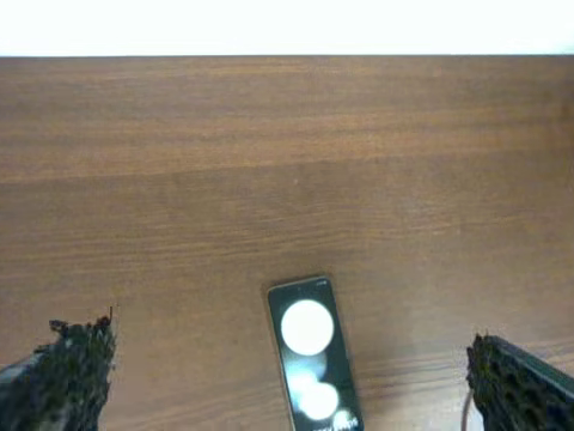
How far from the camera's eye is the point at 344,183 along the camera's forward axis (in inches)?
18.43

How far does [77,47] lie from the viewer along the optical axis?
44.2 centimetres

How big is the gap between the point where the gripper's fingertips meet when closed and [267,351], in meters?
0.329

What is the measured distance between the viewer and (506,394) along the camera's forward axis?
0.083m

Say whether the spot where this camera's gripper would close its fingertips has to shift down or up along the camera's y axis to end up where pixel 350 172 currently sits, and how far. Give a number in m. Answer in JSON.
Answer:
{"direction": "up", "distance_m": 0.086}

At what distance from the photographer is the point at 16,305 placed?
0.382 m

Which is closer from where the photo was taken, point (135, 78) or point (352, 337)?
point (352, 337)

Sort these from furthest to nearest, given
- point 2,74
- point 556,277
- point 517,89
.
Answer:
point 517,89 → point 556,277 → point 2,74

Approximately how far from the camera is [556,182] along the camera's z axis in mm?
517

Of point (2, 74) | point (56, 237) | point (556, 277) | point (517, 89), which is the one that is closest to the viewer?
point (56, 237)

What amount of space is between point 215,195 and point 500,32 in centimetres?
43.7

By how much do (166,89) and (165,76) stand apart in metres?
0.018

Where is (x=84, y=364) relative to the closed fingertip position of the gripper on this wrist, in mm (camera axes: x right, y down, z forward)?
(-46, -1, -10)

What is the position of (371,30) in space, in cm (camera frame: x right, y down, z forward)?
(10.5, -22.9, 47.7)

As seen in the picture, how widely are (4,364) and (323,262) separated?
0.326 metres

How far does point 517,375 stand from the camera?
0.079 m

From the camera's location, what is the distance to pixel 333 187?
18.28 inches

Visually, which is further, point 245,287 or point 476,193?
point 476,193

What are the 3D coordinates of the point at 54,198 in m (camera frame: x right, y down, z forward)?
(-0.244, -0.018, 0.413)

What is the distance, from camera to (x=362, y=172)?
476mm

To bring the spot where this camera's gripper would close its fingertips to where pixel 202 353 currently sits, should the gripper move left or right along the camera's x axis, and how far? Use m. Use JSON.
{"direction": "left", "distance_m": 0.087}

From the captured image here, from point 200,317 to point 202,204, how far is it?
123mm

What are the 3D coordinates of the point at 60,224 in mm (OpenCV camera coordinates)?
(-235, 9, 407)

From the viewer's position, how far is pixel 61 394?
79 millimetres

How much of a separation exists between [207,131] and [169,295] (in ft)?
0.627

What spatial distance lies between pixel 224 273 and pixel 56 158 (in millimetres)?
219

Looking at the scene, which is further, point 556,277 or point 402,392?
point 556,277
